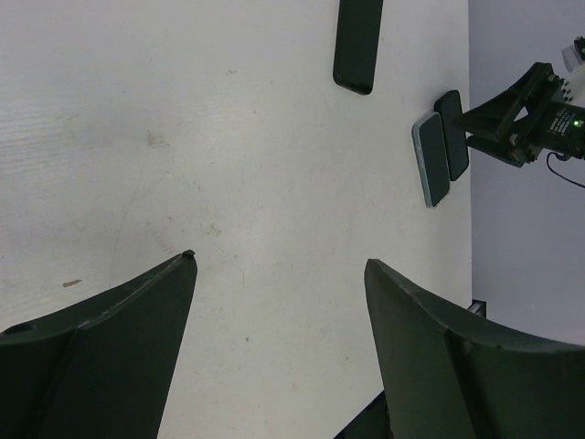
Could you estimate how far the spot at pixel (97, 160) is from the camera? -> 27.3 cm, roughly.
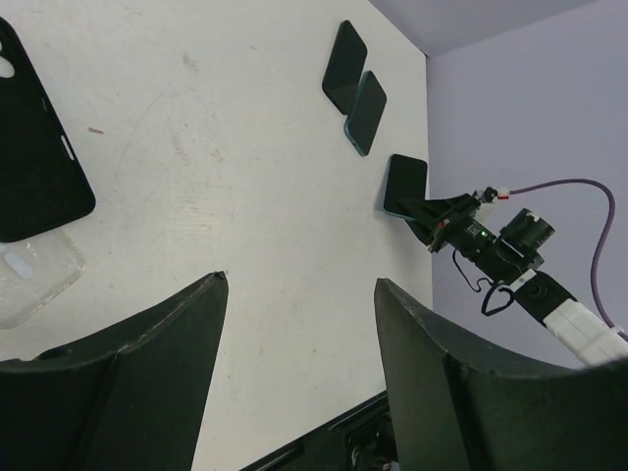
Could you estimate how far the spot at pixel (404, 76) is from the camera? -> 79.2 cm, roughly.
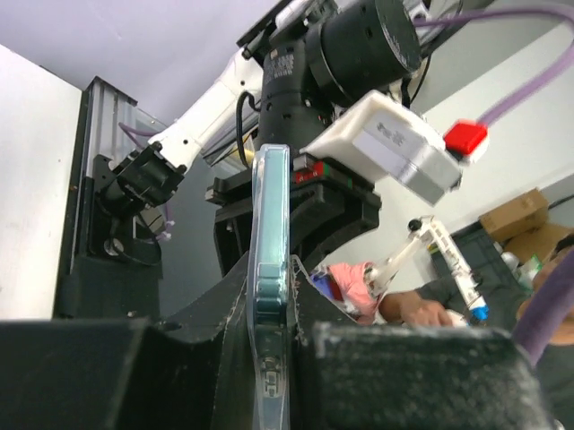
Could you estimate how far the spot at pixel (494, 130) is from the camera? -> 226.9 cm, roughly.
